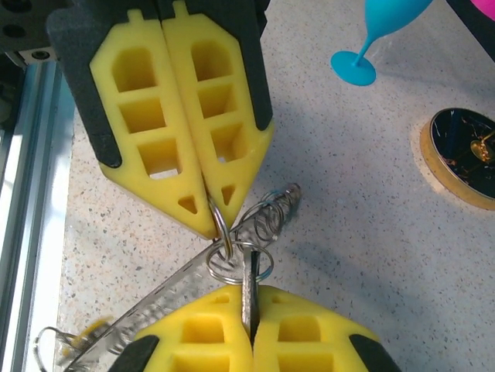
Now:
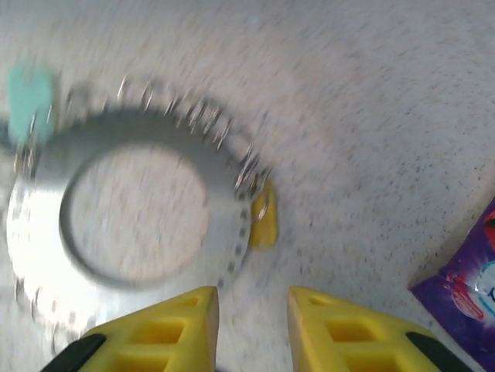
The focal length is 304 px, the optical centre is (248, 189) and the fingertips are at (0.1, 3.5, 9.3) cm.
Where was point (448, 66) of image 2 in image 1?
[474, 268]
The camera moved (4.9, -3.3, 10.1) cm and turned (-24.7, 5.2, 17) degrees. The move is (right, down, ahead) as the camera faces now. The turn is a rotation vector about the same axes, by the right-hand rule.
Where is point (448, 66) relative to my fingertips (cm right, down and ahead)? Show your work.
In image 1: (474, 268)
Lens distortion: small
With the camera's turn undone = (474, 268) rotated by (24.7, -5.2, -17) degrees = (433, 72)
Parallax in x = 433 - 448 = -15 px
Pixels from centre = 433 - 248 = 185 px
Depth = (focal length * move right - pixels from centre * move ahead) / parallax = (304 * 4.9 - 185 * 10.1) / (-15) = (1489.6 - 1868.5) / (-15) = -378.9 / (-15) = 25.3 cm
Right of the camera ≈ 16.9 cm
Down from the camera ≈ -10.4 cm
From the fingertips = (right, down, depth) - fingertips = (16.9, -10.4, 25.3) - (0.1, 3.5, 9.3) = (16.8, -13.9, 16.0) cm
Would closing now pinch that exact spot? no
